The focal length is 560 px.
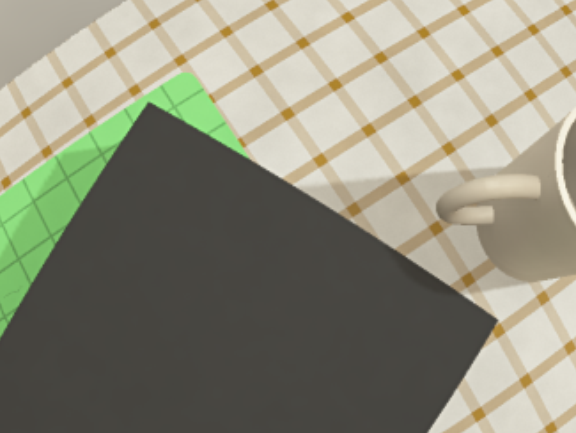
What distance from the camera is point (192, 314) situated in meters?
0.253

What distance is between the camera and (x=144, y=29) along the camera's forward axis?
34.6 centimetres

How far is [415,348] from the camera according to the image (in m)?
0.246

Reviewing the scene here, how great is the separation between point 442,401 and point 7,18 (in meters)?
0.659

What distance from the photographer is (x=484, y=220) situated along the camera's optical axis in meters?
0.284

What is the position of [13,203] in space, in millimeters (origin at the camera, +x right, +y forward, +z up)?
(-174, 328, 11)

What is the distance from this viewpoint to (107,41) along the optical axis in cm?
34.6

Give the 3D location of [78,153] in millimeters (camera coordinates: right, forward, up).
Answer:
(-129, 331, 41)

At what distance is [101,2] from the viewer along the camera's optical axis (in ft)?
2.341

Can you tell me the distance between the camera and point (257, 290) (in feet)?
0.832

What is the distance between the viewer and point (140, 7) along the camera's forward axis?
13.74 inches
